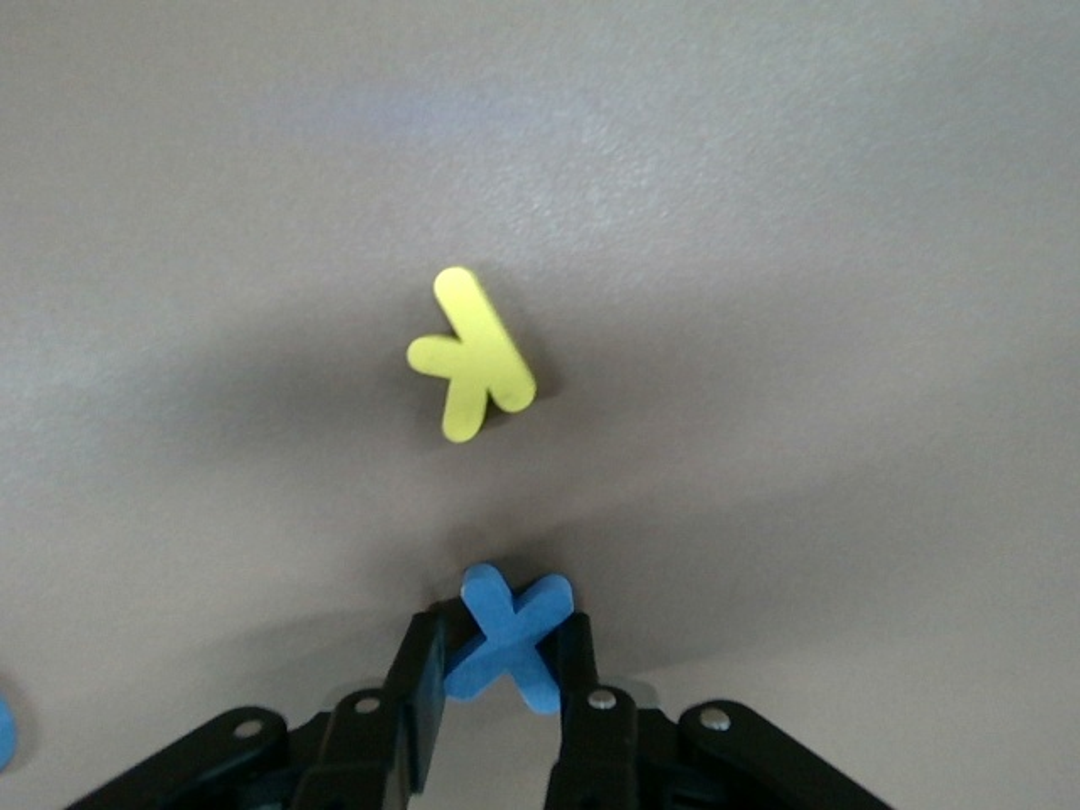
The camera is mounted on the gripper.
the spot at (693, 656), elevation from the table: 0.0cm.
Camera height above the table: 14.5cm.
